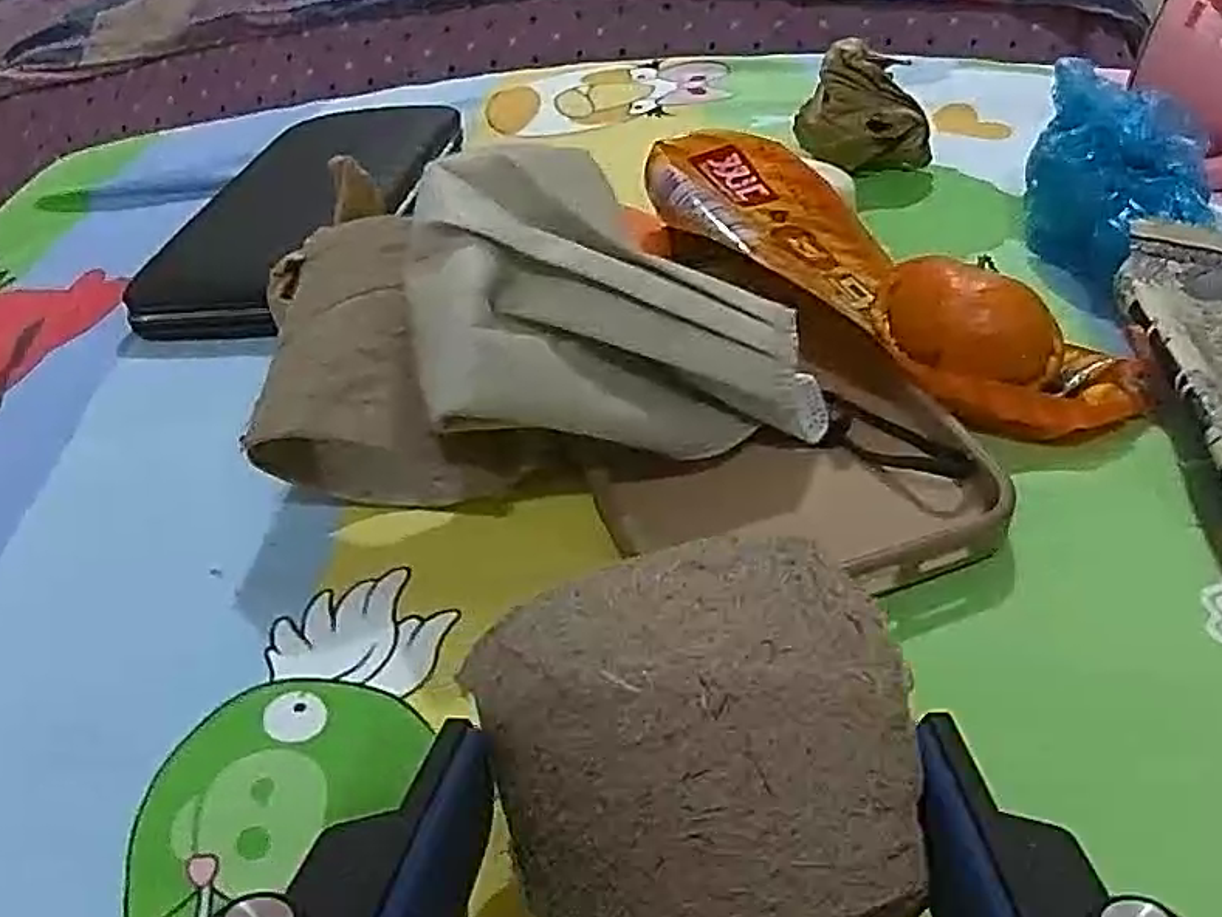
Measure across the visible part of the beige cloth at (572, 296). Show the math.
Actual size ≈ 7.9 cm
Edge pixels: (406, 275), (795, 325)
Size in the image = √((795 - 406)² + (325 - 275)²) = 392 px
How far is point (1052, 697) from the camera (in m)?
0.155
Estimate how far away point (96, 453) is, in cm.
22.1
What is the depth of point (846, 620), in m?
0.119
